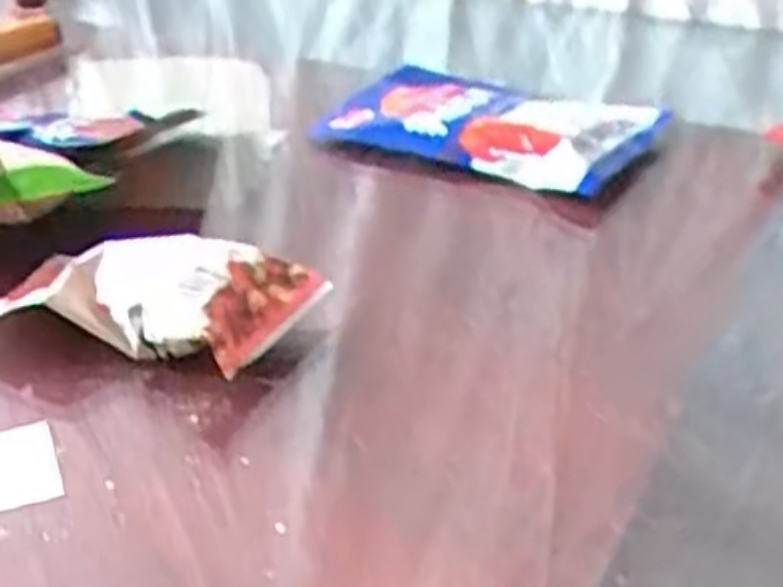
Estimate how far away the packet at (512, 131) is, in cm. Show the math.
Edges: (342, 102), (646, 152)
Real size ≈ 17.8 cm
Size in the image = √((646 − 342)² + (152 − 102)²) = 308 px
Focal length ≈ 1010 px
Depth = focal length × real size ÷ size in the image = 1010 × 17.8 ÷ 308 = 58.4 cm
